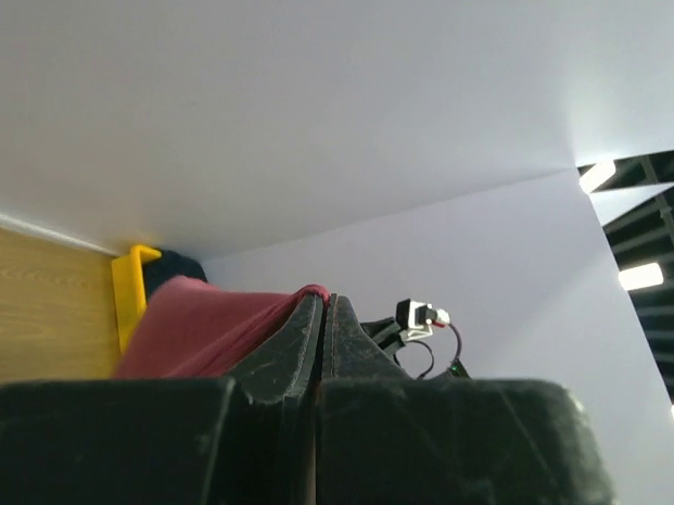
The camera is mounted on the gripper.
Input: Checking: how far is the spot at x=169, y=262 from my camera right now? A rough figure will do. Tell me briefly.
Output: Maybe 87 cm.
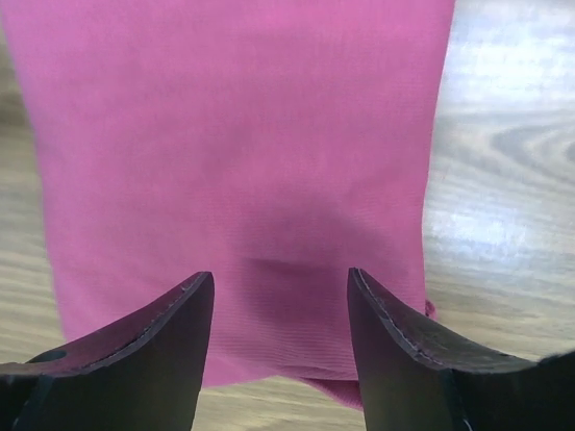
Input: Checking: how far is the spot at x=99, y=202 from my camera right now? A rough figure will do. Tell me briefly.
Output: Maybe 17 cm.
